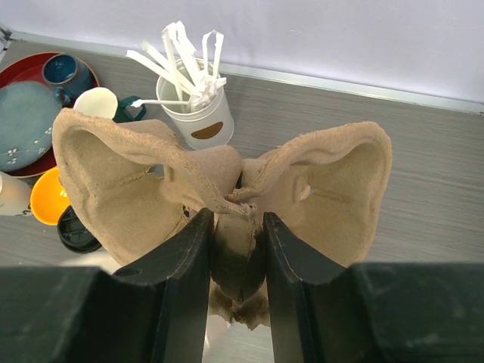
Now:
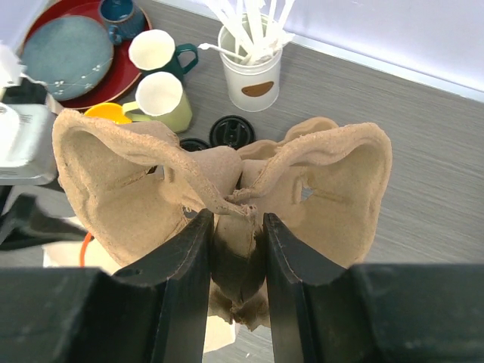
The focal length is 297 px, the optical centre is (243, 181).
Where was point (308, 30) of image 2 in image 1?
[256, 61]
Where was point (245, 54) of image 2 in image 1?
[189, 99]
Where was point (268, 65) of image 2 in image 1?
[211, 108]
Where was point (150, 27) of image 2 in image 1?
[97, 82]
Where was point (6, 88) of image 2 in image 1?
out of view
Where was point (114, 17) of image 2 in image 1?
[60, 78]
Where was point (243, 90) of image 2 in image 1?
[192, 135]
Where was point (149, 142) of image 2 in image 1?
moved
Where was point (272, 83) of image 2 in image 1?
[221, 123]
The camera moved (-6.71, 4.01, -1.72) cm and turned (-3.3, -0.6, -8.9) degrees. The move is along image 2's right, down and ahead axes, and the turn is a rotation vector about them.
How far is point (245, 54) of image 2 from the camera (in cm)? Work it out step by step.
Match in image 1: (189, 99)
Lens distortion: small
Corrected for the turn = (189, 99) rotated by (3.3, 0.6, 8.9) degrees = (206, 73)
Disparity in x = 206 - 245 = -39 px
Pixels from centre = 206 - 243 = -37 px
Depth = (focal length · move right - pixels from centre · move ahead) / disparity = (297 · (-6.71) - (-37) · (-1.72)) / (-39) = (-1992.87 - 63.64) / (-39) = -2056.51 / (-39) = 52.7 cm
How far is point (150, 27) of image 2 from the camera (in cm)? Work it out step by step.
Match in image 1: (97, 82)
Lens distortion: small
Corrected for the turn = (97, 82) rotated by (3.3, 0.6, 8.9) degrees = (116, 41)
Disparity in x = 116 - 150 = -34 px
Pixels from centre = 116 - 243 = -127 px
Depth = (focal length · move right - pixels from centre · move ahead) / disparity = (297 · (-6.71) - (-127) · (-1.72)) / (-34) = (-1992.87 - 218.44) / (-34) = -2211.31 / (-34) = 65.0 cm
